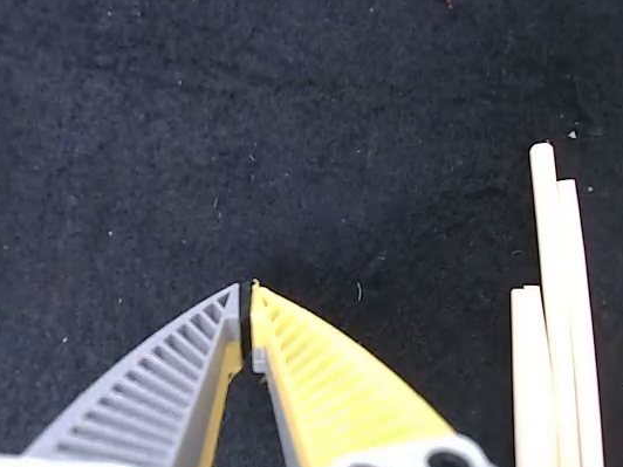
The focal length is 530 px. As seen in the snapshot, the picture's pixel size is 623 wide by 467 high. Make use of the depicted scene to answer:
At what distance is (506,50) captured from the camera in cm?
14.9

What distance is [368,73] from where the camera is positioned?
0.145 metres

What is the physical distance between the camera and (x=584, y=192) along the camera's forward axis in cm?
14.9

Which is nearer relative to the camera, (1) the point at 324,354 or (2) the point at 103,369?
(1) the point at 324,354

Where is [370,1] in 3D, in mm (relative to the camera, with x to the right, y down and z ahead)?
(16, -64, 147)

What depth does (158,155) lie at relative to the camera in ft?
0.457

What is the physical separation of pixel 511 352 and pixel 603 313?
2.8 centimetres

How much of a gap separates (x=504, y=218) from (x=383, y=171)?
0.035 meters

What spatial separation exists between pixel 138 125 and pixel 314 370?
0.269 feet

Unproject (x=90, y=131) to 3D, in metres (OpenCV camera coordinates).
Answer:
(-0.059, -0.027, 0.138)

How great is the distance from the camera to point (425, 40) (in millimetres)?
147

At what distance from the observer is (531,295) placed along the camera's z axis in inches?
5.71

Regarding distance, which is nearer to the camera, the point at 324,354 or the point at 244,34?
the point at 324,354

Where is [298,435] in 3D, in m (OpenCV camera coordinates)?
(-0.002, 0.033, 0.086)

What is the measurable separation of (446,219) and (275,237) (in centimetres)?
4.7

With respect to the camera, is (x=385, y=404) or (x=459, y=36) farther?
(x=459, y=36)

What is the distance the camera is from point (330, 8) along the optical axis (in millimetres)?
146

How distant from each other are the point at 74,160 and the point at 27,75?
2.6 centimetres

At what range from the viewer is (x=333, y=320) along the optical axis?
0.141m

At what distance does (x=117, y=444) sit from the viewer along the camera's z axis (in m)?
0.079
